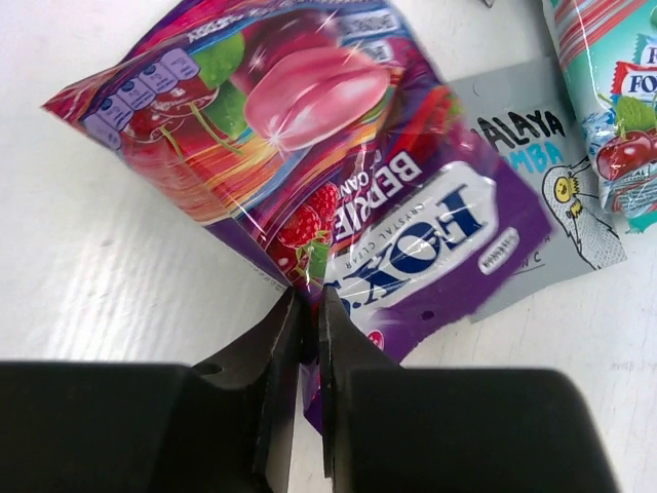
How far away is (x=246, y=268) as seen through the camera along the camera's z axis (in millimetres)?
167

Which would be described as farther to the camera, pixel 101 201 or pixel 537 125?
pixel 537 125

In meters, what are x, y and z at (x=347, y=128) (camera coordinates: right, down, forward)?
(0.007, -0.043, 0.141)

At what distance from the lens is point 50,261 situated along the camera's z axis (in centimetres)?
15.3

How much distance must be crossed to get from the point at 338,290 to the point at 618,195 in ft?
0.455

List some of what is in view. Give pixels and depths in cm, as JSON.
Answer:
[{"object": "grey packet", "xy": [544, 185], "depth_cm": 19.3}, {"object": "purple packet", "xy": [308, 153], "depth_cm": 13.8}, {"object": "teal packet", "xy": [606, 103], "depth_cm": 17.2}]

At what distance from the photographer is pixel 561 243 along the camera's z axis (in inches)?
7.70

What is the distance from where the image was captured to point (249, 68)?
0.450 ft

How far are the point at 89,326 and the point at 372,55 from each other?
0.485ft

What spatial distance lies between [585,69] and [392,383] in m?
0.197

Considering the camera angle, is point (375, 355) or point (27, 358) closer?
point (375, 355)

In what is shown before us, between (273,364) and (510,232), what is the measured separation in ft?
0.396

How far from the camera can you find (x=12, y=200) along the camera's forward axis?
0.151 m

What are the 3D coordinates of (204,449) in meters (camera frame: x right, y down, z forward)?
(-0.016, 0.025, 0.050)

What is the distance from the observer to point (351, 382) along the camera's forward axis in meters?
0.038

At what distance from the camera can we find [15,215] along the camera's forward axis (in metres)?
0.151

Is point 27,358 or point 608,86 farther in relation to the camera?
point 608,86

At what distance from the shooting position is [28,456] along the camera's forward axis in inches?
1.15
